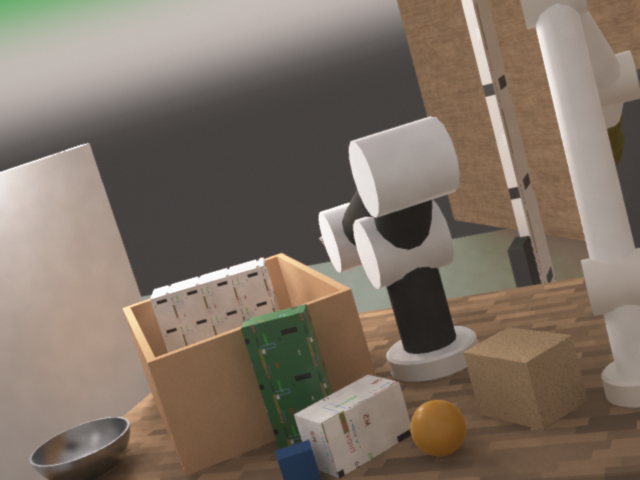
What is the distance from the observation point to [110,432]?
1441 mm

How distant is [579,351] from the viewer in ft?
4.285

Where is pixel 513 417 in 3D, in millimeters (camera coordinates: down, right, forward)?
(219, 239, 1143)

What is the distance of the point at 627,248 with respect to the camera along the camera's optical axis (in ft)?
3.534

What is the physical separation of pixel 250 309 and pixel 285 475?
41.8 cm

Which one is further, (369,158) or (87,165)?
(87,165)

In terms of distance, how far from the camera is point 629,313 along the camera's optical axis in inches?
42.43

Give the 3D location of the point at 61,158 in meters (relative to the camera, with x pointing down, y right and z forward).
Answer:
(-0.161, -0.512, 1.833)

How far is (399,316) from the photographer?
54.29 inches

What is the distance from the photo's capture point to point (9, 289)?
1642 mm

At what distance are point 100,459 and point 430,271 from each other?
546mm

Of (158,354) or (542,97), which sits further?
(542,97)

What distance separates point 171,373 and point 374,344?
0.445 meters

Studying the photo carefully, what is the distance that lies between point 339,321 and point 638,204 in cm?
145.2

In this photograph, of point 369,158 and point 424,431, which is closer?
point 424,431

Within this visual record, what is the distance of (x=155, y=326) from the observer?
5.351ft

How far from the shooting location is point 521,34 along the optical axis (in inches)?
194.30
